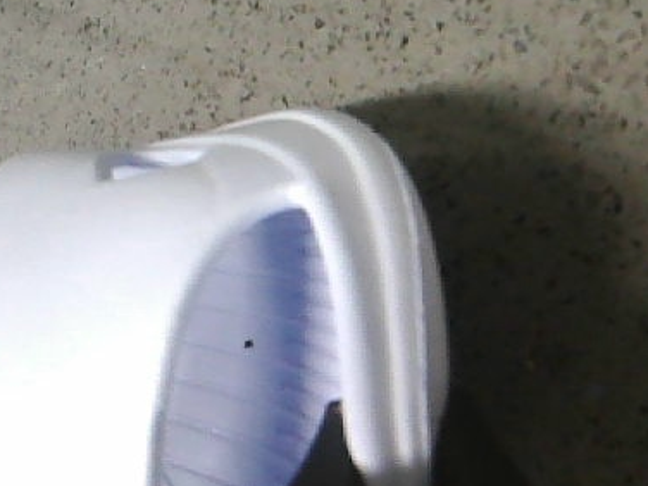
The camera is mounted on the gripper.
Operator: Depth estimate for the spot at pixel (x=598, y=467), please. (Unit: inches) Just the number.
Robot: 5.7
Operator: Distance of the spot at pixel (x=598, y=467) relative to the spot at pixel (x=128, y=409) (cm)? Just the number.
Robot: 8.0
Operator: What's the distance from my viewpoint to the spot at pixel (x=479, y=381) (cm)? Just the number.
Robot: 16.5
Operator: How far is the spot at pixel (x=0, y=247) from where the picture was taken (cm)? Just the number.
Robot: 16.2
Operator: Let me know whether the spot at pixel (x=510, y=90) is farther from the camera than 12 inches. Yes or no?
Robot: No
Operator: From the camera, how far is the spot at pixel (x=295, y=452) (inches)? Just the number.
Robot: 6.4
